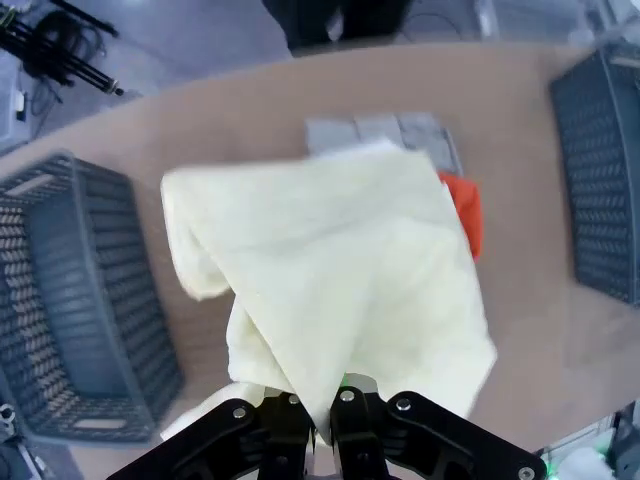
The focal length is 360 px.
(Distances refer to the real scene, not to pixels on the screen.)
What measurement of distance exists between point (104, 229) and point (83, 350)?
0.748 ft

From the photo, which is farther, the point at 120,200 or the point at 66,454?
the point at 66,454

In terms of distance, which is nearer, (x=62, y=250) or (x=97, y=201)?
(x=97, y=201)

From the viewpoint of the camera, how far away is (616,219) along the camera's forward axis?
0.299m

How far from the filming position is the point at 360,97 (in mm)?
384

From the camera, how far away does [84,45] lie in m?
1.210

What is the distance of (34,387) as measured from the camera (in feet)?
1.125

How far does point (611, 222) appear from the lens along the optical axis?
1.011ft

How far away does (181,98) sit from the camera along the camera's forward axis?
1.269 feet

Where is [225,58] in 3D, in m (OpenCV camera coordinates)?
(-0.350, -0.689, 1.217)

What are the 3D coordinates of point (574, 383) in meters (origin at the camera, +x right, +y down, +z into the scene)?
(0.389, 0.216, 0.418)

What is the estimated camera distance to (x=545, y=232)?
0.397 meters

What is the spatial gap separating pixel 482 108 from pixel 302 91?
0.215 meters

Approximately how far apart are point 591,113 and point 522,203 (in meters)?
0.144

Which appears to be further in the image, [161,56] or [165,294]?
[161,56]

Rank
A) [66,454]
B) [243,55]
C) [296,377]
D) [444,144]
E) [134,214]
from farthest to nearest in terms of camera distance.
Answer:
[66,454], [243,55], [134,214], [444,144], [296,377]

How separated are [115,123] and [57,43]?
150.2 centimetres

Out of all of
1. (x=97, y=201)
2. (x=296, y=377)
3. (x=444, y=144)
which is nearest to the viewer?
(x=296, y=377)

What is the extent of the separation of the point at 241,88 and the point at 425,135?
0.212 m

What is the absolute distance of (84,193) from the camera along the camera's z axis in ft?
0.936

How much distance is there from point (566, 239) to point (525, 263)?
7.4 centimetres

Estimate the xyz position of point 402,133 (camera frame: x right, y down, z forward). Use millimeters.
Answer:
(86, -110, 352)

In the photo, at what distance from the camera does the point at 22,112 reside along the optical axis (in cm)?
117.3
